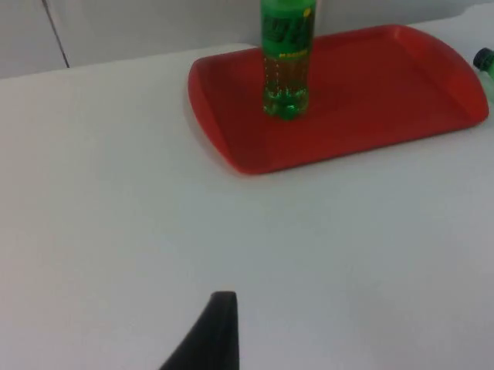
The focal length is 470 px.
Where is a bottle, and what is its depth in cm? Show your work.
Pixel: (289, 19)
Endpoints: (264, 59), (309, 59)
Apparent size = 309 - 264 = 45 px
Real size ≈ 5.4 cm
Depth = focal length * real size / apparent size = 470 * 5.4 / 45 = 56.4 cm
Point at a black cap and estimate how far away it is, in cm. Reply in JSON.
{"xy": [482, 54], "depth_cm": 66.3}
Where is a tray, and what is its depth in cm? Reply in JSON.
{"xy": [388, 85], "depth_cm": 68.3}
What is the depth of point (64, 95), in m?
0.68
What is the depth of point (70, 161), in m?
0.59
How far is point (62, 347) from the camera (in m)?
0.43
